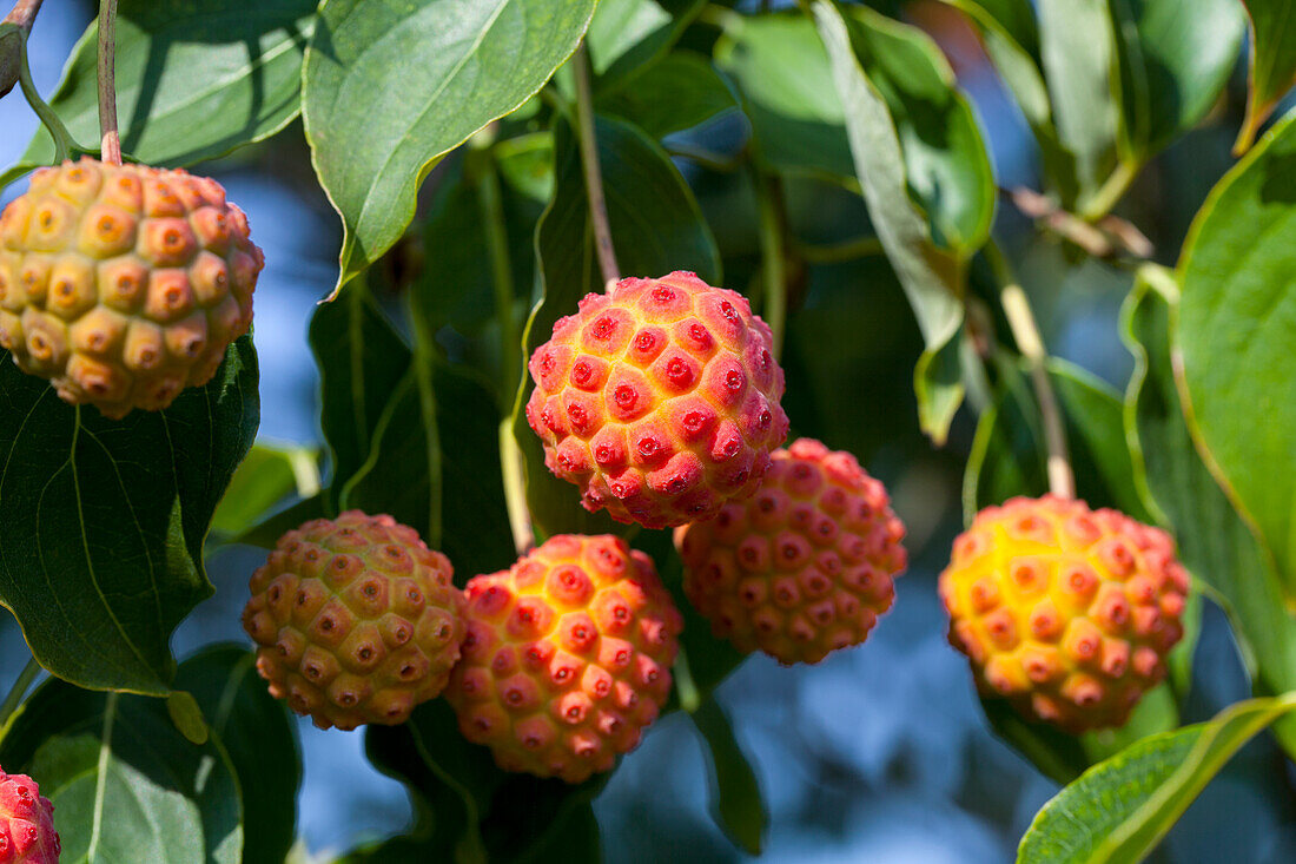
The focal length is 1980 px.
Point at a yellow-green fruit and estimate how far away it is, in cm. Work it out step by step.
Location: (1064, 607)
Edges: (956, 551), (1163, 661)
Apparent size = √((1163 - 956)² + (661 - 551)²) = 234 px
Physical size ≈ 2.1 cm
Distance = focal length · physical size / apparent size = 1980 · 2.1 / 234 = 17.8 cm
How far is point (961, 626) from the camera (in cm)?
17.9
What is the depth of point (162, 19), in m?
0.171
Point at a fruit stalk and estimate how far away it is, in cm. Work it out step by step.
Location: (1037, 370)
Edges: (993, 243), (1071, 498)
Apparent size = √((1071 - 993)² + (498 - 243)²) = 267 px
Physical size ≈ 2.7 cm
Distance = focal length · physical size / apparent size = 1980 · 2.7 / 267 = 20.0 cm
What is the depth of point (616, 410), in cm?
14.6
